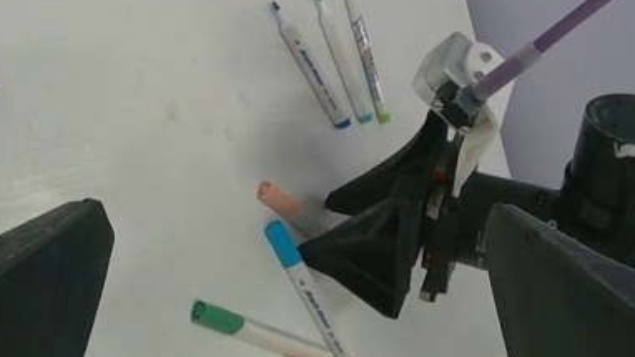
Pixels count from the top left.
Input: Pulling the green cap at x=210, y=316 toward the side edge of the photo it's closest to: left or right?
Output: left
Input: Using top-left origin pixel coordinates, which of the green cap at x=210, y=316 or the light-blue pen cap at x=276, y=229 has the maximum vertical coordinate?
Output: the green cap
